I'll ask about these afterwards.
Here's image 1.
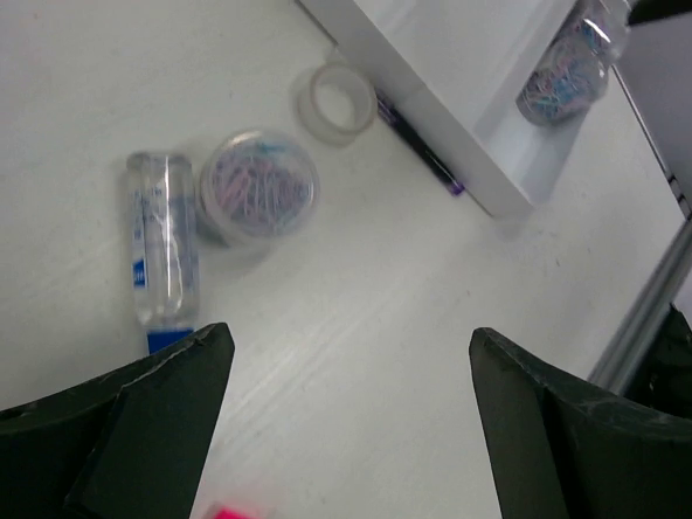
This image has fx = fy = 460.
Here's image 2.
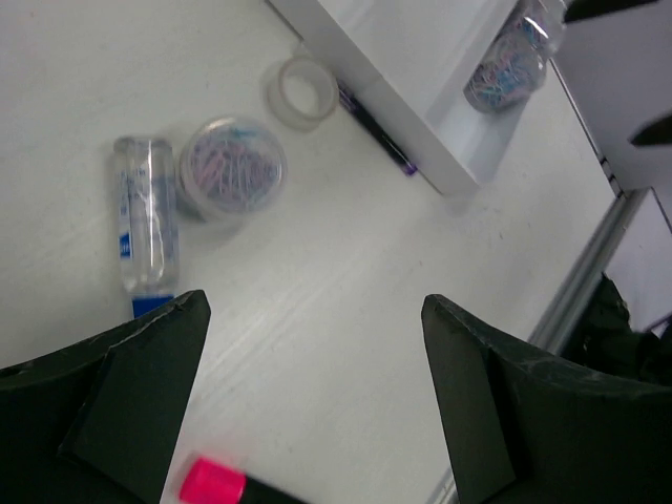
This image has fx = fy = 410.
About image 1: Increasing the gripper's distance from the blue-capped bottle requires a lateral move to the right.
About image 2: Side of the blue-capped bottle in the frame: left.
